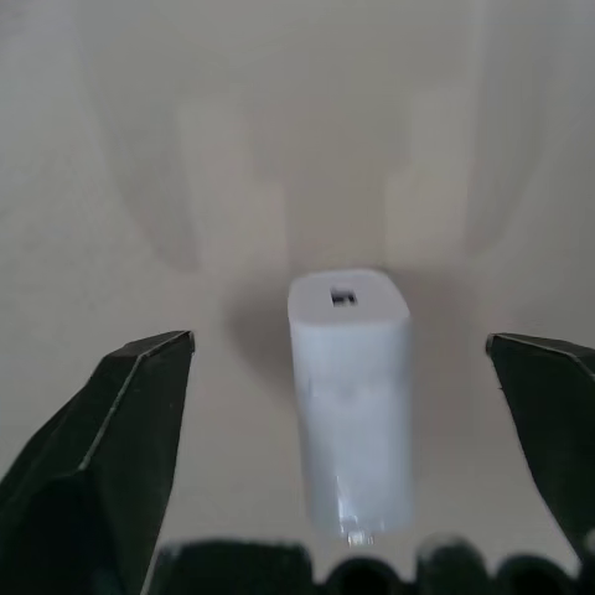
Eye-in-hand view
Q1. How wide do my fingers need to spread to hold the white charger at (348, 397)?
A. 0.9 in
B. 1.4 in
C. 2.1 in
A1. A

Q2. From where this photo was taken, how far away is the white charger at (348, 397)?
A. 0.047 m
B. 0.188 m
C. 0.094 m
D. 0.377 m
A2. C

